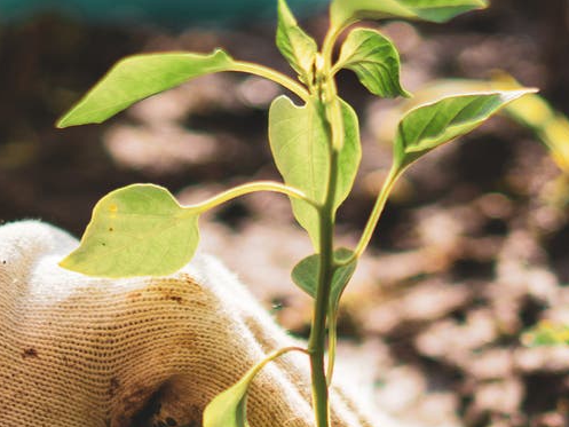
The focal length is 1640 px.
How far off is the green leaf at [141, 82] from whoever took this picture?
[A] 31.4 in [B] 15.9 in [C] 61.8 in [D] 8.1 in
B
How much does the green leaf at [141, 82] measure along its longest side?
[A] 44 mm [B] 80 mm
A
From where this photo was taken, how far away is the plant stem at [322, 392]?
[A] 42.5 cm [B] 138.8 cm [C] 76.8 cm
A
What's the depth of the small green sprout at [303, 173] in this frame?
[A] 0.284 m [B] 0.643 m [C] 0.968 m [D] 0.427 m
D
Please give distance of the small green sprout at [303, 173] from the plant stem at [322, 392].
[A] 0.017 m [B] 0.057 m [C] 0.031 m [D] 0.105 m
B
